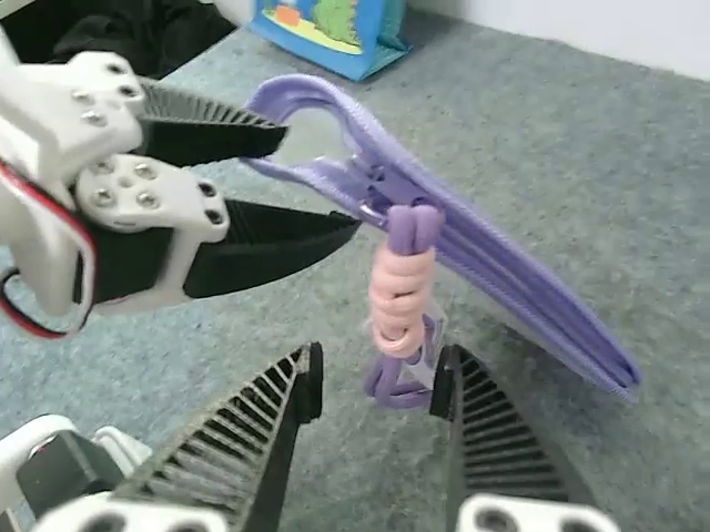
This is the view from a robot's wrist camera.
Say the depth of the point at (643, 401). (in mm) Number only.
278
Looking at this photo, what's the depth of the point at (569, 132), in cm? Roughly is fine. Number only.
42
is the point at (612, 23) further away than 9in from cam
yes
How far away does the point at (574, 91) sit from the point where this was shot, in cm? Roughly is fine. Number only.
45
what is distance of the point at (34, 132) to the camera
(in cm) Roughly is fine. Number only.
12
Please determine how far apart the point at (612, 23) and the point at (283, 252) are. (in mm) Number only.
436
